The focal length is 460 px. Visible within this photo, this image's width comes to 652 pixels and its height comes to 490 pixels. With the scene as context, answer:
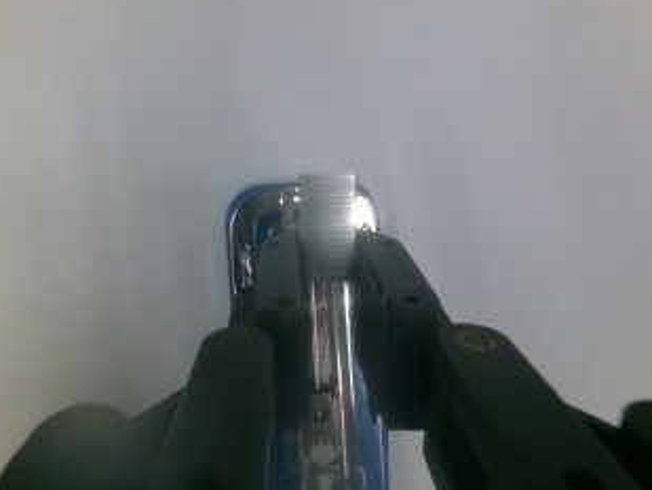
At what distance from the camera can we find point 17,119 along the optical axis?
17.0 centimetres

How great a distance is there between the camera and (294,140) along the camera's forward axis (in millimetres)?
181

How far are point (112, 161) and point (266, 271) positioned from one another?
121 millimetres

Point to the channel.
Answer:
[315, 338]

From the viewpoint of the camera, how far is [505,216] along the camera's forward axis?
189 mm

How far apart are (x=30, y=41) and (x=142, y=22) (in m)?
0.045

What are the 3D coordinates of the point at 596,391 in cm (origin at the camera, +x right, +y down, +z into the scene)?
(10.7, 5.8, 19.1)

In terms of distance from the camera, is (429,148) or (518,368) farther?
(429,148)

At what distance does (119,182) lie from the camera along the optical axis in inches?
6.84

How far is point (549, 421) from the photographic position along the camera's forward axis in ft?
0.180

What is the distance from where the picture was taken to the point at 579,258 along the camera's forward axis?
7.55 inches

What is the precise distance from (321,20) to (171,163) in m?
0.083

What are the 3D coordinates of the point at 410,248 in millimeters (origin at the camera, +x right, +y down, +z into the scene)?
(33, 1, 185)

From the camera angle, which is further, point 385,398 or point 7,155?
point 7,155

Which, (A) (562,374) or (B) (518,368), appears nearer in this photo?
(B) (518,368)

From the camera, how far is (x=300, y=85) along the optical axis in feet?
0.599

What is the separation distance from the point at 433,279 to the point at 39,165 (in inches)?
6.38

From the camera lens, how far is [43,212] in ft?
0.559
